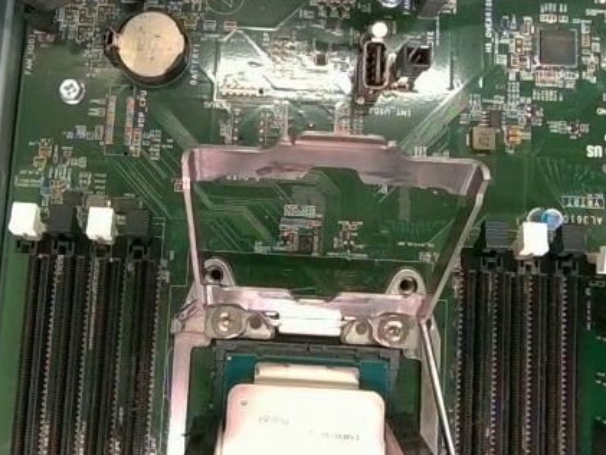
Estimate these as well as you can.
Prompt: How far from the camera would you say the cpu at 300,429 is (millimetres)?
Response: 155

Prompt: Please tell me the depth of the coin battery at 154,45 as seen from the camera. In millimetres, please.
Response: 162

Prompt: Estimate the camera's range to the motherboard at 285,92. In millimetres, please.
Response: 170

